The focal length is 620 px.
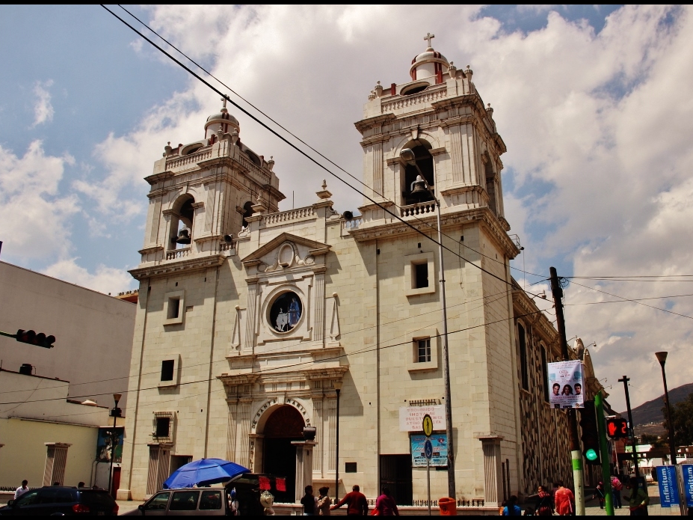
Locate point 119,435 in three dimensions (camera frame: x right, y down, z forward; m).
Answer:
(-14.98, 11.53, 40.81)

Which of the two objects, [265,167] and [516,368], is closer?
[516,368]

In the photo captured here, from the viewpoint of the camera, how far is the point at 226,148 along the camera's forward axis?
122ft

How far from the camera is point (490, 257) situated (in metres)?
29.3

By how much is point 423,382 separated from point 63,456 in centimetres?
1947

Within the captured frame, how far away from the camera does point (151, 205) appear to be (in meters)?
38.6

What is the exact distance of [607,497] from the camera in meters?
16.7

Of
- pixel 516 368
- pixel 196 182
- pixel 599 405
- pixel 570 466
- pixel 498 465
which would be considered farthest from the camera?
pixel 570 466

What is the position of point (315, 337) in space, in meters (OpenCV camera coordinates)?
(-1.54, 3.83, 30.38)

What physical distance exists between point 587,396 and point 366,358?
41.6 m

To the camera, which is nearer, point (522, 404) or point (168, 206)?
point (522, 404)

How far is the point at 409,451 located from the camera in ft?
85.9

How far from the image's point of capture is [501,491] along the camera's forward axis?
2417 cm

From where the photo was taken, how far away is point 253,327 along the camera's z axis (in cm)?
3223

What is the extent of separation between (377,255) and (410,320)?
3861 millimetres

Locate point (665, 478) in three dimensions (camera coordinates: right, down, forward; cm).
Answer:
(1026, 701, 1964)

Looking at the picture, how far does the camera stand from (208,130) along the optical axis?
40286mm

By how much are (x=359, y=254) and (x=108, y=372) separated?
31275mm

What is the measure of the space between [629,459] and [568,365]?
69.4m

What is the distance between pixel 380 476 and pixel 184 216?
21262 millimetres

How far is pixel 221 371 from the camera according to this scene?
32.3 meters

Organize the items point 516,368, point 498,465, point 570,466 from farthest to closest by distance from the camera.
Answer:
point 570,466
point 516,368
point 498,465
